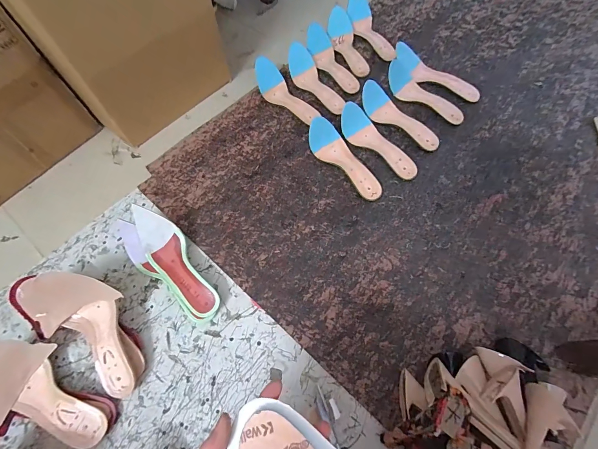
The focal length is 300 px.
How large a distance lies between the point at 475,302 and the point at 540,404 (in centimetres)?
17.9

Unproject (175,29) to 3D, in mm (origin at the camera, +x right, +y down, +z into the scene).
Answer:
(-254, -400, 612)

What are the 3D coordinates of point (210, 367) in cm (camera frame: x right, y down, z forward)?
(-14.9, 24.2, 50.3)

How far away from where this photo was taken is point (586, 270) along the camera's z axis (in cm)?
55.8

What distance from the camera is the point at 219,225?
24.30 inches

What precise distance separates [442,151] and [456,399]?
51.4cm

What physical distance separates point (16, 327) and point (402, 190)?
79.0 cm

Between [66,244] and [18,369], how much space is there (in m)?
0.23

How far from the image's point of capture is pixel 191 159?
694 millimetres

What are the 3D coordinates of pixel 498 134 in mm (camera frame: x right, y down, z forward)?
(474, -215, 708)

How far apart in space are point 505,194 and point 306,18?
78.9 cm

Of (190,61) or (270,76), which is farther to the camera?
(270,76)

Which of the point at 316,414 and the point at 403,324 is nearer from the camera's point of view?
the point at 316,414

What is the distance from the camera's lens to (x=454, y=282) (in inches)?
21.85

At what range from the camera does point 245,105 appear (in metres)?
0.77

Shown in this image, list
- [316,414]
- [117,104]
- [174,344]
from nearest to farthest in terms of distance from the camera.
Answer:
[316,414] < [174,344] < [117,104]

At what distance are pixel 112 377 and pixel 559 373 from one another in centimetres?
72.7

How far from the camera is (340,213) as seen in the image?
62.6 cm

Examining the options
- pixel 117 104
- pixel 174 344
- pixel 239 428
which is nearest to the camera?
pixel 239 428

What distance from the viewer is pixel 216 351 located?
0.51m

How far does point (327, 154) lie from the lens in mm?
671

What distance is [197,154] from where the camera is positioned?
2.305ft

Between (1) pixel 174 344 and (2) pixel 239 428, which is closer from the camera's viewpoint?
(2) pixel 239 428
